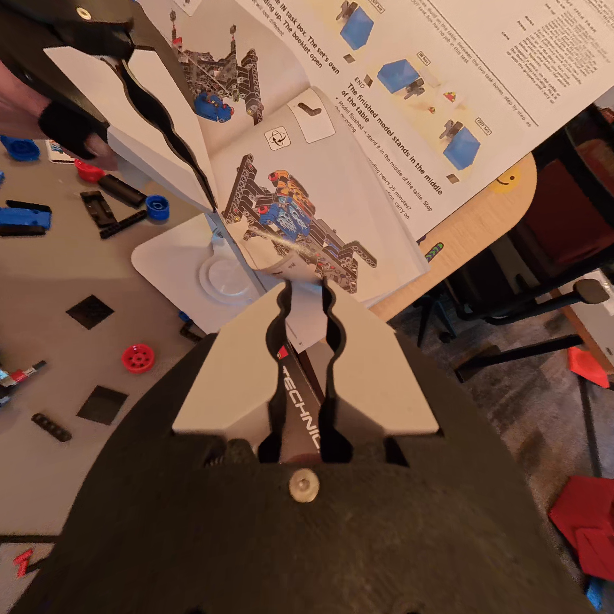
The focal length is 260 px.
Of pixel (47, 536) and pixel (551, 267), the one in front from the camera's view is pixel (47, 536).
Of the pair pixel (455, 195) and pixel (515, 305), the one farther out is pixel (515, 305).
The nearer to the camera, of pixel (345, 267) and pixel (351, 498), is pixel (351, 498).
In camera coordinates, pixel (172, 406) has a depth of 6.8 centimetres.
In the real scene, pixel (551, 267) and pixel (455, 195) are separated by 95.4 centimetres, point to point.
